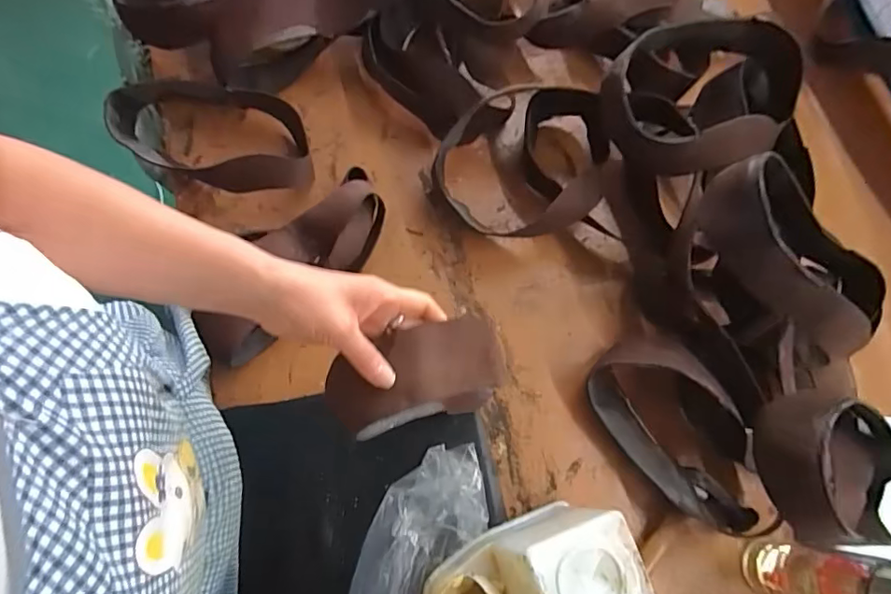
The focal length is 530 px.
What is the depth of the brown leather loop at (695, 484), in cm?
60.9
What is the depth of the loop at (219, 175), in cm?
68.7
